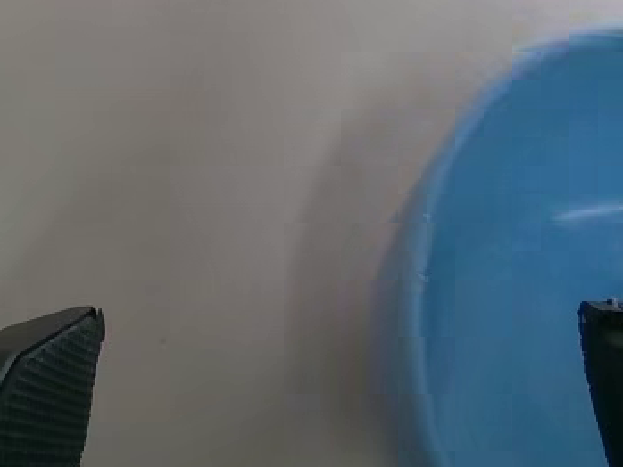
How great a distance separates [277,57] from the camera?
0.579 feet

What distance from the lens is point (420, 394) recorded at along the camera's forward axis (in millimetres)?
119

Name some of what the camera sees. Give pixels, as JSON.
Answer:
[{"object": "blue bowl", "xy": [525, 305]}]

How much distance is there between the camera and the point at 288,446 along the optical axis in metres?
0.14

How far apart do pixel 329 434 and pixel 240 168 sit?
63 mm

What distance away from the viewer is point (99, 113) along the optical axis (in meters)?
0.15

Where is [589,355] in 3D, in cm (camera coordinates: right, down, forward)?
(3.9, 1.7, 10.0)

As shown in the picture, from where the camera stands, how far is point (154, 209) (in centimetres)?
15.2

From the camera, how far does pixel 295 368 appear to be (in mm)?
151

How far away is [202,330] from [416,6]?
11.3 cm

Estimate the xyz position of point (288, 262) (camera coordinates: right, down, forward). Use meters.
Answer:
(-0.005, 0.007, 0.159)

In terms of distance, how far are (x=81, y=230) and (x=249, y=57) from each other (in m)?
0.06

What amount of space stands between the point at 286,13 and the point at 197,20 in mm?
24

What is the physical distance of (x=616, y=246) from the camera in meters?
0.18

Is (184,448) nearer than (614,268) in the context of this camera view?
Yes

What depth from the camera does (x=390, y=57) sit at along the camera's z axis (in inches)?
7.49

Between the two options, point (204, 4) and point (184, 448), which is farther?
point (204, 4)
